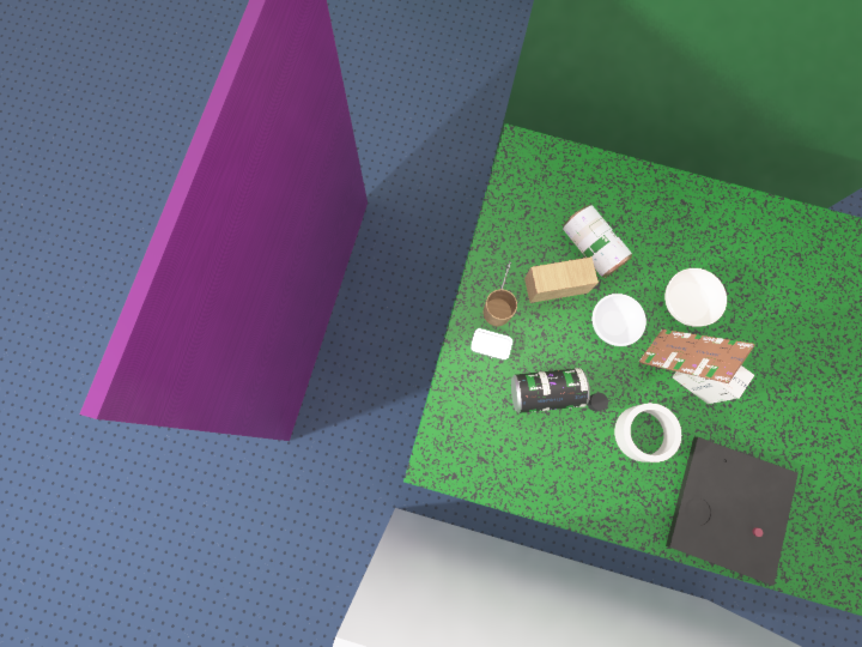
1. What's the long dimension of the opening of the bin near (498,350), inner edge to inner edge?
62 millimeters
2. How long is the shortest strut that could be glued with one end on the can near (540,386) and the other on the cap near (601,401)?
9 millimeters
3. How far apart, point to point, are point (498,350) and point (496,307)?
79 millimeters
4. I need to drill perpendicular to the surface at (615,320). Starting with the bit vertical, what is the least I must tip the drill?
0 degrees
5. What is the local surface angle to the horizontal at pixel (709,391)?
90 degrees
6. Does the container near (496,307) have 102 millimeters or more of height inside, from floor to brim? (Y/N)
N
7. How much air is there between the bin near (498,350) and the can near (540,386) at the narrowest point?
35 millimeters
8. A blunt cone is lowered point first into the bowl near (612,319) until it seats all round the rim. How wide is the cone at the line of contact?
87 millimeters
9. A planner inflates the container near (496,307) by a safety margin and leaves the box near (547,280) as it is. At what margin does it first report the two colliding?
36 millimeters
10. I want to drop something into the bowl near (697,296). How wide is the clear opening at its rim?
104 millimeters
